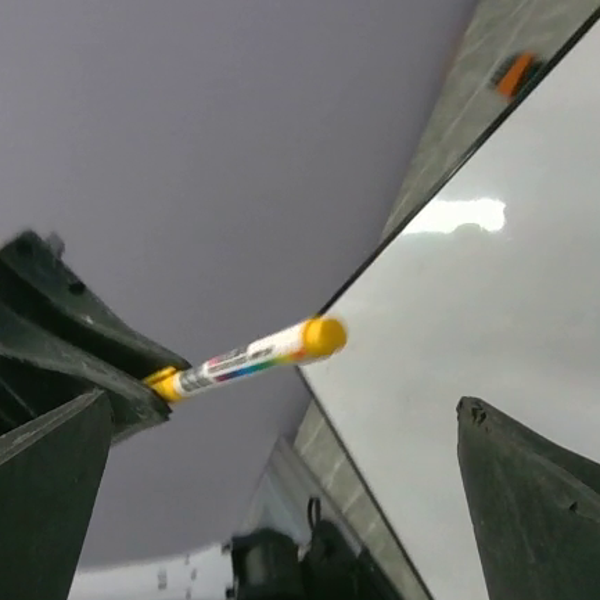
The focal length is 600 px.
gap fingertips the marker at (306, 342): 1.7 cm.
